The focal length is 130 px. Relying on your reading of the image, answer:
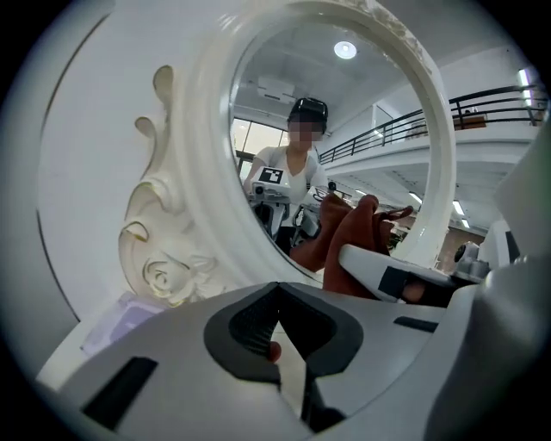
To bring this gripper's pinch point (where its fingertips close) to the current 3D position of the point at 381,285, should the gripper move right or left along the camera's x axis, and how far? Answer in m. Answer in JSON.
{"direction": "right", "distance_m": 0.062}

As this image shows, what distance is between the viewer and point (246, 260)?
115 mm

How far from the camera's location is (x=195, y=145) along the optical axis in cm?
9.1

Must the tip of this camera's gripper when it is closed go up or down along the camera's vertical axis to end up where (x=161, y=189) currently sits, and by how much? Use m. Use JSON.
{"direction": "up", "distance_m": 0.081}

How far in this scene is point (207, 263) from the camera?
121 millimetres

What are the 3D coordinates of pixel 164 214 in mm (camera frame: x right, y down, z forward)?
(-111, -5, 105)

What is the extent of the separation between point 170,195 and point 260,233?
9.3 centimetres

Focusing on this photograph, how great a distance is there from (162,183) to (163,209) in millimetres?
26

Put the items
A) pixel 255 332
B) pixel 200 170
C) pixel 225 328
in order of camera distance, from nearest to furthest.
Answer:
pixel 225 328
pixel 255 332
pixel 200 170

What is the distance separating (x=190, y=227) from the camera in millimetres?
111

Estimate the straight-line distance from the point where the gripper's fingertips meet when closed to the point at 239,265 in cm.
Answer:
4.4

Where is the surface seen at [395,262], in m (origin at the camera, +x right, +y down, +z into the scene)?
(0.077, 0.028, 0.065)

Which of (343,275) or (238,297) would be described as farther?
(343,275)

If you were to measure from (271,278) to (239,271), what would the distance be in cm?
3.2

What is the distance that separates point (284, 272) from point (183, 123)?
6.75 inches

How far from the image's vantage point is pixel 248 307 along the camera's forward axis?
0.07 metres

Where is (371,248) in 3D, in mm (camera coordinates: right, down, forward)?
(89, 28, 105)

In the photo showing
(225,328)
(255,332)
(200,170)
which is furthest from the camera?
(200,170)

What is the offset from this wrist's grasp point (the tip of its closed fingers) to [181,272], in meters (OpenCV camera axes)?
(-0.110, 0.004, 0.005)

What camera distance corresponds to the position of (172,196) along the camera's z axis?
0.10 metres

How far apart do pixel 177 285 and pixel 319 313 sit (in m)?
0.14

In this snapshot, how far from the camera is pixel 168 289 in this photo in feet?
0.35

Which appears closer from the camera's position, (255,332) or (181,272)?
(255,332)

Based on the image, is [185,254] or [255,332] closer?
[255,332]

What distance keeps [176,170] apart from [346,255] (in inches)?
6.79

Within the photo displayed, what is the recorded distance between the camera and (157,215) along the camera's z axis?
0.10 m

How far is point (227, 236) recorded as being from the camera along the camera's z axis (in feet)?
0.36
